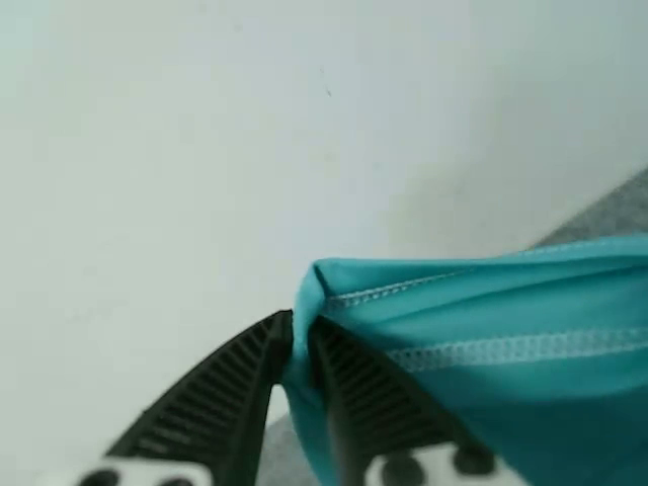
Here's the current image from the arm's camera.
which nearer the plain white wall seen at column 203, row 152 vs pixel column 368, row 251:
plain white wall seen at column 203, row 152
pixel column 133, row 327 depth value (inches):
12.2
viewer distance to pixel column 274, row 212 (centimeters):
29.2
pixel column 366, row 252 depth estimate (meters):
0.313
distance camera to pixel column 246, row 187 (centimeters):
28.2
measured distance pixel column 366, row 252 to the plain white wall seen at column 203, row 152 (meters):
0.125
